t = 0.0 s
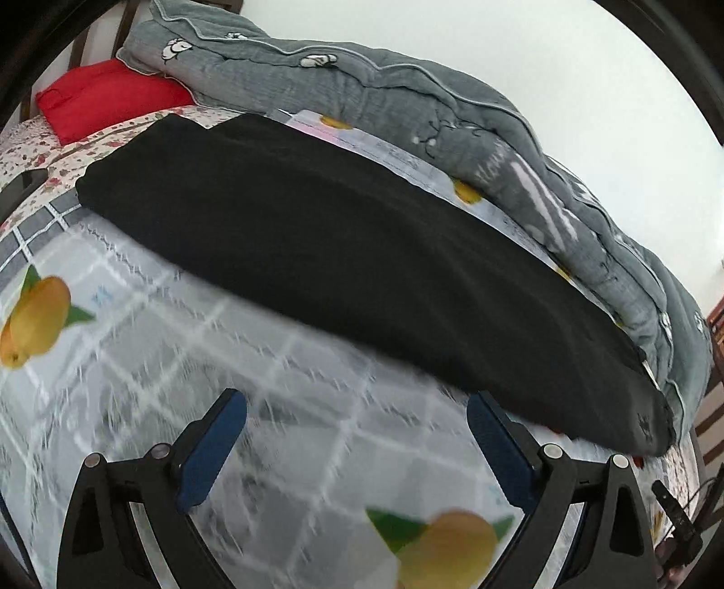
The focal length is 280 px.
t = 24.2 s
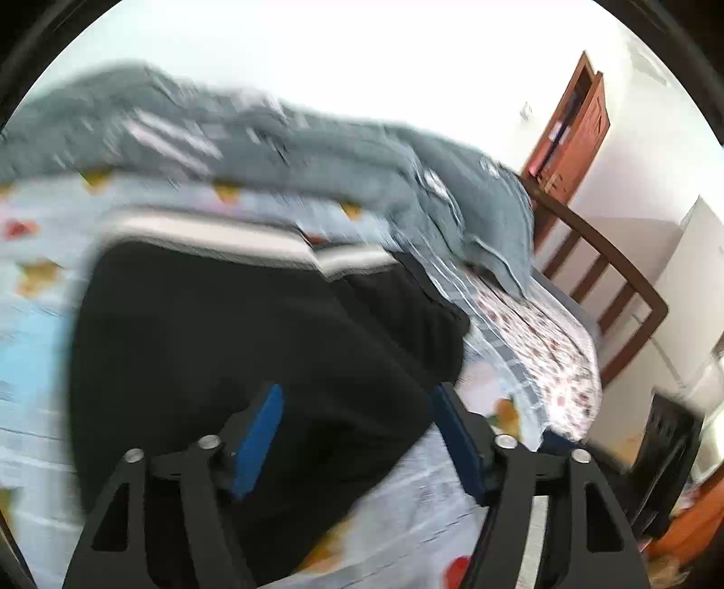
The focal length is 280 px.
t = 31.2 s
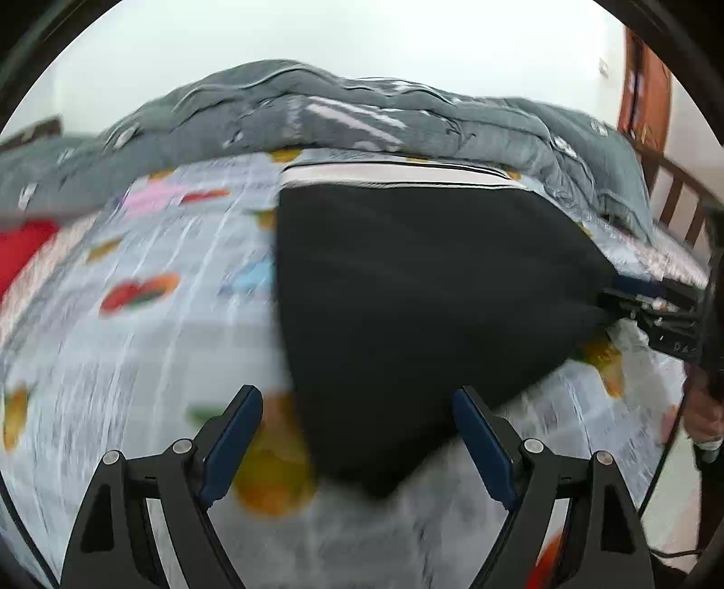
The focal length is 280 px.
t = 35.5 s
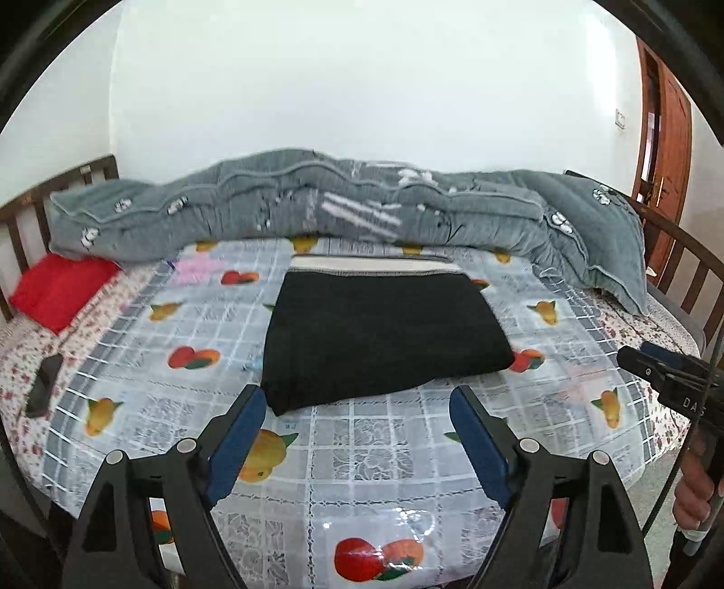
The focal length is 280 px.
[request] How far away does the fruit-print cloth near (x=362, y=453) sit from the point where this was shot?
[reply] ~256 millimeters
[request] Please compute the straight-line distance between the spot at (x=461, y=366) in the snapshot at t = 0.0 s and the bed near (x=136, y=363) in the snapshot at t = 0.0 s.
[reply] ~174 millimeters
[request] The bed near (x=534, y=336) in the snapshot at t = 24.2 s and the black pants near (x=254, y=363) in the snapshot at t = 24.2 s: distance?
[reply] ~503 millimeters
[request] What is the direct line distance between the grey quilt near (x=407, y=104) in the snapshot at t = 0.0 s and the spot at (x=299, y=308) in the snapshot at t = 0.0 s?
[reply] ~443 millimeters
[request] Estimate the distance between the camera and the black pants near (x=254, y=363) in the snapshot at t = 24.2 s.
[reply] ~179 millimeters
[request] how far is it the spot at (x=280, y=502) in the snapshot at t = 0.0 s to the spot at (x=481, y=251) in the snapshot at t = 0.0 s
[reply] ~309 millimeters
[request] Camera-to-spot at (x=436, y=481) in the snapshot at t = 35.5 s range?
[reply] ~234 millimeters
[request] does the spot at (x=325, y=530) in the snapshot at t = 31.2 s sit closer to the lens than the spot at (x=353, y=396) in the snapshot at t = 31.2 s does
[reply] Yes
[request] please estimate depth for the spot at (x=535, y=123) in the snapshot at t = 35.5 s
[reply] ~683 millimeters
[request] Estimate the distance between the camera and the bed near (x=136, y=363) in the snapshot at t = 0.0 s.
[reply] ~94 millimeters
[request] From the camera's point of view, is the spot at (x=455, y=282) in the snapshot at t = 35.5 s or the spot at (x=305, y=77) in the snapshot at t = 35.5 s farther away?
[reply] The spot at (x=305, y=77) in the snapshot at t = 35.5 s
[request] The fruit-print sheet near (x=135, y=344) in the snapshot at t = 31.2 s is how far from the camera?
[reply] ~141 millimeters
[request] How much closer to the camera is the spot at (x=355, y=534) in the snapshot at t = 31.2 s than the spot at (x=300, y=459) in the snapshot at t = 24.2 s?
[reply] 65 millimeters
